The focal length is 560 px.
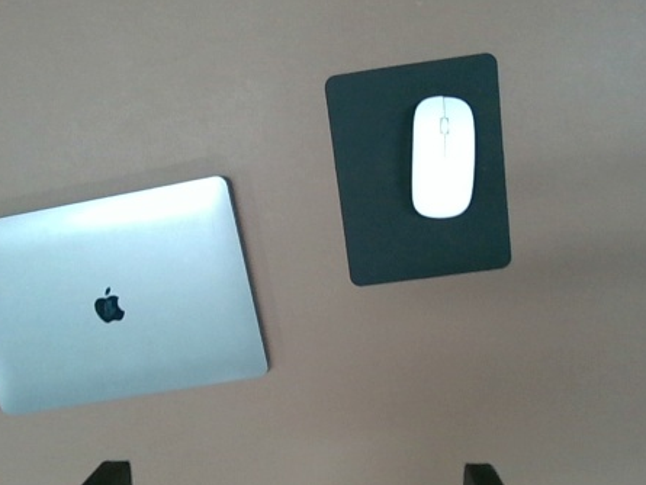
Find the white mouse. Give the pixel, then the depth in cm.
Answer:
[444,159], 52.9 cm

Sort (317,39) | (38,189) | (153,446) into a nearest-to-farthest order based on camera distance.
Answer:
(317,39) < (38,189) < (153,446)

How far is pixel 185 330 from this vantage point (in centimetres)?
58.8

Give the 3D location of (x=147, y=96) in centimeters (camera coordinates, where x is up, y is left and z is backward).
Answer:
(14.2, 17.1, -56.0)

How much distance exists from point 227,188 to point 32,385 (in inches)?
12.18

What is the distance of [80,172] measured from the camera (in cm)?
57.5

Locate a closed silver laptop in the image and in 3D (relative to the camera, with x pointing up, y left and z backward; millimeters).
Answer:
[112,295], at (-55, 218, -584)

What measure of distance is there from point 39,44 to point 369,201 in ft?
1.158

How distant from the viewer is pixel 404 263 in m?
0.574

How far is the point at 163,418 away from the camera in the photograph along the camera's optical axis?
615 millimetres

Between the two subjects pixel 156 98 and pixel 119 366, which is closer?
pixel 156 98

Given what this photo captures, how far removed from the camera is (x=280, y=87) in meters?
0.553

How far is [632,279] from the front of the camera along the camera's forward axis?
56.7cm

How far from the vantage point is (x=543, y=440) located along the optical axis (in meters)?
0.600

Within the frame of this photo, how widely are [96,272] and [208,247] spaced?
4.75 inches

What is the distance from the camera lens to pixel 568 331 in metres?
0.579

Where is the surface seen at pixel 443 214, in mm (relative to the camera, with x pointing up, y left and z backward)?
(27, -117, -546)

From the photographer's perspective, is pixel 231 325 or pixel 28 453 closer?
pixel 231 325

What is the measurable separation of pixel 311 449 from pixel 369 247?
0.236 metres
